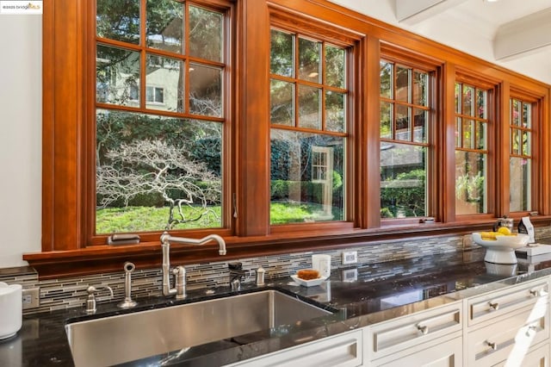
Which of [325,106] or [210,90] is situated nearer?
[210,90]

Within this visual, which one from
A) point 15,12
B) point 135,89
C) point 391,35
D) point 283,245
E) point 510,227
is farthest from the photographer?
point 510,227

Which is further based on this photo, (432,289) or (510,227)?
(510,227)

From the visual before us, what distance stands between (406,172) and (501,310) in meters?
1.09

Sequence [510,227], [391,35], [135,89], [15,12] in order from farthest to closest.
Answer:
[510,227] → [391,35] → [135,89] → [15,12]

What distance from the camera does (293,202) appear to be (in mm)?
2057

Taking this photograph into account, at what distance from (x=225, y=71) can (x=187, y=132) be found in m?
0.39

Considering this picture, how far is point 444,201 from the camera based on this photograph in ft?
8.89

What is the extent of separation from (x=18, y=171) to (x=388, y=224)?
2.08m

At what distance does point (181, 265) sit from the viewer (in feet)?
5.27

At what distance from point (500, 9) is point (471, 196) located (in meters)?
1.52

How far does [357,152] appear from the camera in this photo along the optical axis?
227cm

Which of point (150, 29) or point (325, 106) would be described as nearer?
point (150, 29)

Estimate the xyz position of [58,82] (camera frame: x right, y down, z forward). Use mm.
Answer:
(-827, -386, 1349)

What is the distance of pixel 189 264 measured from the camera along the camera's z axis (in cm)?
164

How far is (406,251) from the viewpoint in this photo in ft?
8.07

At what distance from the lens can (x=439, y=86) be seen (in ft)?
9.04

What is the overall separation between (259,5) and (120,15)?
2.24ft

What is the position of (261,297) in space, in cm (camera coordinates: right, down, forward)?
(-7, 54, 167)

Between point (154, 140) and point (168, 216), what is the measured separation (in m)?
0.36

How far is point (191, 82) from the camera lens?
1753mm

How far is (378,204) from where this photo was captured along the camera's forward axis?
7.57 feet

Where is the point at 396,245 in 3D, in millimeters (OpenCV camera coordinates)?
(825, 420, 2408)
